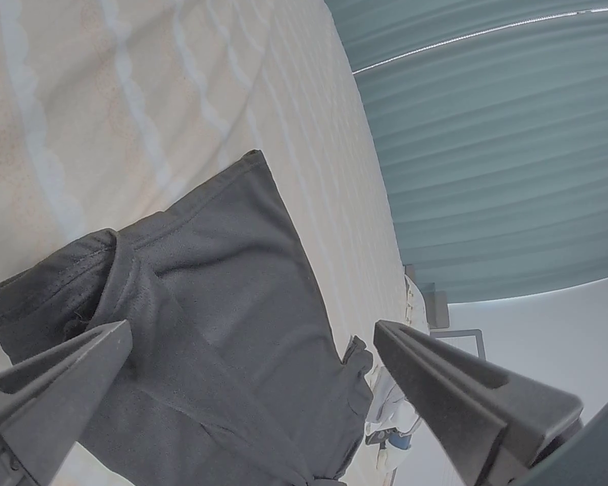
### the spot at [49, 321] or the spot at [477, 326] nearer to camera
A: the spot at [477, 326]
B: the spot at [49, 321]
B: the spot at [49, 321]

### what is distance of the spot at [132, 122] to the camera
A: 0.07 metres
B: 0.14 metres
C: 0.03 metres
B: 0.14 metres

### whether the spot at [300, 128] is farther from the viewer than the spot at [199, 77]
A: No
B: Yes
B: Yes

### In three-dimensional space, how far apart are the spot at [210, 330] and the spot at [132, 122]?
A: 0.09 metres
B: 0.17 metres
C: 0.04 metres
B: 0.17 metres

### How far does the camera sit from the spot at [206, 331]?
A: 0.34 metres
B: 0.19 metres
B: 0.19 metres

